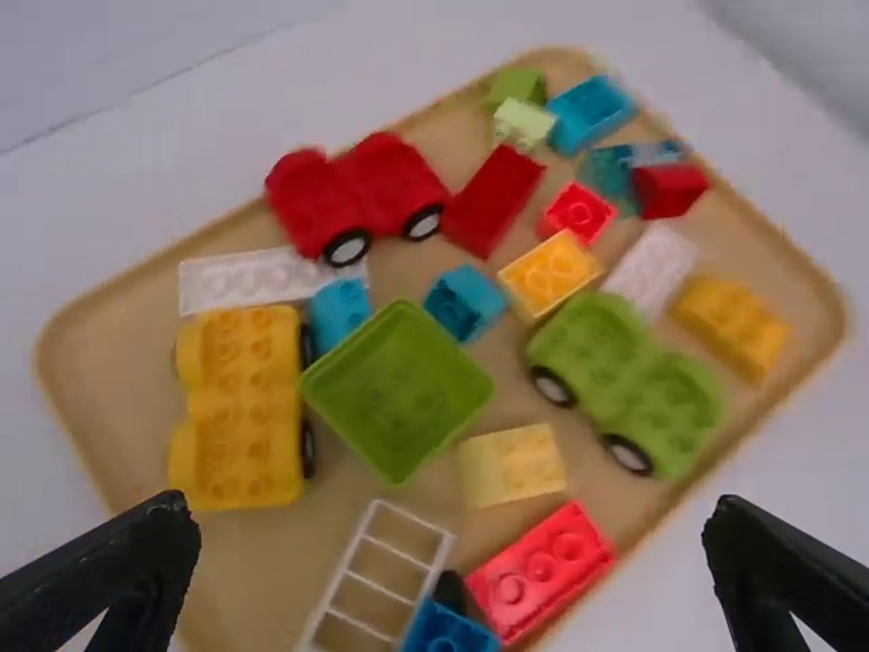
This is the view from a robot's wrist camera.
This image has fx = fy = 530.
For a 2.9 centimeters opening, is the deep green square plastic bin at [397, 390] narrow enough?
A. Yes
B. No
B.
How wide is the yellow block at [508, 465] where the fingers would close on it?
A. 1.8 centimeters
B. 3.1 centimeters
B.
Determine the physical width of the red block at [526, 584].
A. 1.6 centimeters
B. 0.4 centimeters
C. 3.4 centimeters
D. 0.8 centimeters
C.
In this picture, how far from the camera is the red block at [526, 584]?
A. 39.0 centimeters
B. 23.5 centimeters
B.
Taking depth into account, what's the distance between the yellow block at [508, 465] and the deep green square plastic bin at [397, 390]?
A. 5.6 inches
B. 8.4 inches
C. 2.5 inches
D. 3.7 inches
C.
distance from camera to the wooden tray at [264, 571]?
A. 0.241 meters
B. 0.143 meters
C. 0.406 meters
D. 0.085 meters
A.
